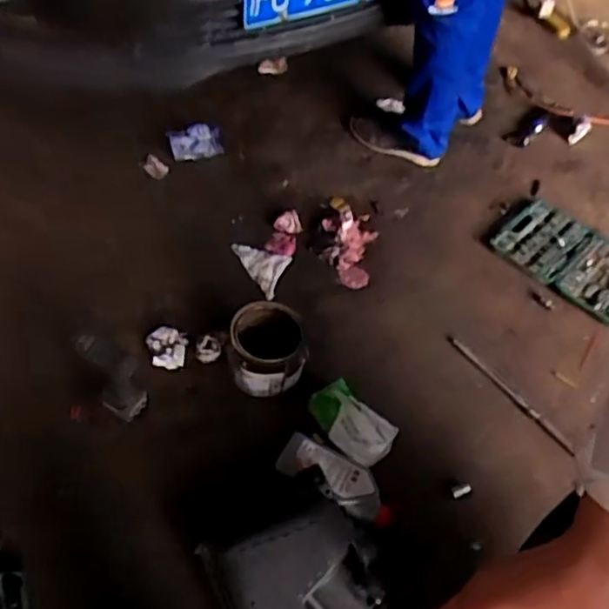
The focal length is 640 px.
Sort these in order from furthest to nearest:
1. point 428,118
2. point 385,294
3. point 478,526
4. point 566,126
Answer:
point 566,126 → point 428,118 → point 385,294 → point 478,526

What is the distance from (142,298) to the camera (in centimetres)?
149.6

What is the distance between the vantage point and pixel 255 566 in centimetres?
102.3

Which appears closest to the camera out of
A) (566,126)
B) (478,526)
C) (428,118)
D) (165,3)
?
(478,526)

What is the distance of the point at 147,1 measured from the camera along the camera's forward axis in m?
1.369

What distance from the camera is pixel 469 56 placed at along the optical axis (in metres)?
1.672

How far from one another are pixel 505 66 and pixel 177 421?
1650mm

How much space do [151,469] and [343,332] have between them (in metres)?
0.532

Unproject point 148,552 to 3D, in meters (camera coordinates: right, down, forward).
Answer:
(-0.291, 0.462, 1.195)

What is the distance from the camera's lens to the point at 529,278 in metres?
1.612

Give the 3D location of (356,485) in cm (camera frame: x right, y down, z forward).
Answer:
(9.8, 34.2, 121.2)

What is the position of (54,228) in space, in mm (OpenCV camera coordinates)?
(-635, -193, 1625)

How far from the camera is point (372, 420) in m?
1.290

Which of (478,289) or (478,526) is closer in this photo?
(478,526)

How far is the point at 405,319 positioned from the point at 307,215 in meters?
0.397

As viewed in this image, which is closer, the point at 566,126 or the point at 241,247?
the point at 241,247

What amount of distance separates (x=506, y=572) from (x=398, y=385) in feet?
3.342

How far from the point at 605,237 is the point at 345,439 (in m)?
0.938

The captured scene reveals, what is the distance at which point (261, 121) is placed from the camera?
1.902m

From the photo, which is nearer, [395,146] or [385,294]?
[385,294]

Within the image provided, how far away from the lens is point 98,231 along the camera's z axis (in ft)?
5.357

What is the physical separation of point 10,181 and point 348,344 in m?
1.042

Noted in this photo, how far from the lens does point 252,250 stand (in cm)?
160.6
